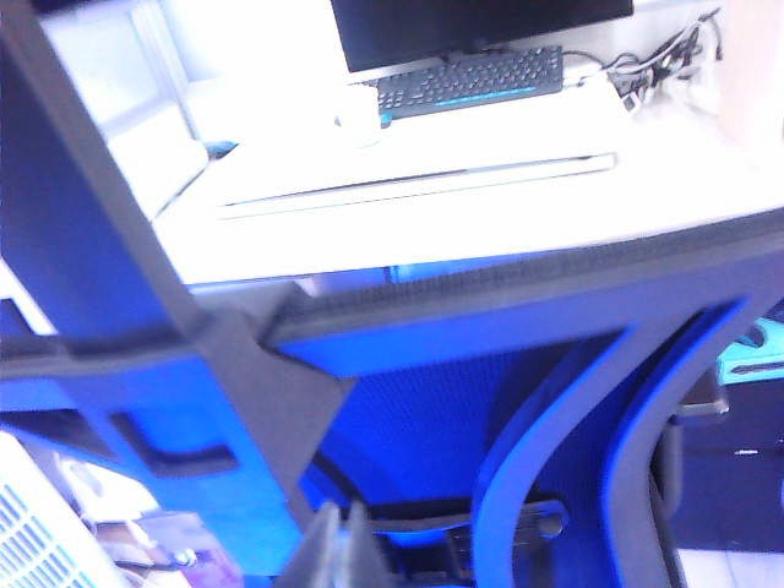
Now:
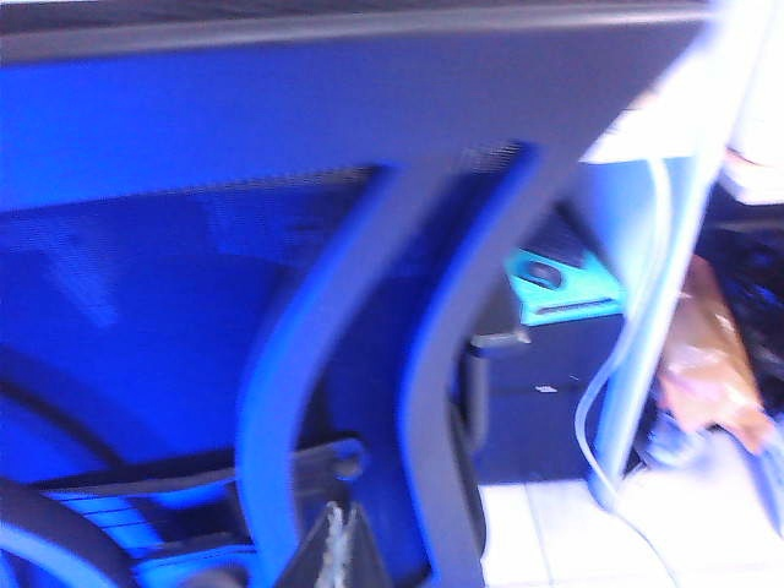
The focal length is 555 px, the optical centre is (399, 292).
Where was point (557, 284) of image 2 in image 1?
[760, 343]
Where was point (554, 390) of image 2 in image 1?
[758, 452]
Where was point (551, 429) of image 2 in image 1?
[755, 496]
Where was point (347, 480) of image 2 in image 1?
[548, 536]
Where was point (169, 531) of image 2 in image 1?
[394, 563]
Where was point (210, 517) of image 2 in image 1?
[431, 557]
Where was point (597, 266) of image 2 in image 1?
out of view
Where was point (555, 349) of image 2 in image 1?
[758, 411]
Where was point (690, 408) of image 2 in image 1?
out of view
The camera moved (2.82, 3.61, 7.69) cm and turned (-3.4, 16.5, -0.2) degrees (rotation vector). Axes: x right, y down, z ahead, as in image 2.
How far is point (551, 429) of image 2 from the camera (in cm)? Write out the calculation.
In image 1: (755, 496)
Lens distortion: small
With the camera's turn undone = (755, 496) rotated by (3.4, -16.5, 0.2) degrees = (555, 438)
Shift in y = 438 - 429 = 9 px, too small to triangulate
Depth ≈ 109.3 cm
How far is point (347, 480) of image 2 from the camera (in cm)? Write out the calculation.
In image 1: (548, 536)
Lens distortion: small
With the camera's turn undone = (548, 536) rotated by (3.4, -16.5, 0.2) degrees = (382, 490)
Shift in x = 382 - 347 = 35 px
Pixels from centre = 382 - 399 = -17 px
Depth = (focal length * move right - pixels from centre * move ahead) / shift = (555 * 2.82 - (-17) * 7.69) / 35 = (1565.1 - (-130.73)) / 35 = 1695.83 / 35 = 48.5 cm
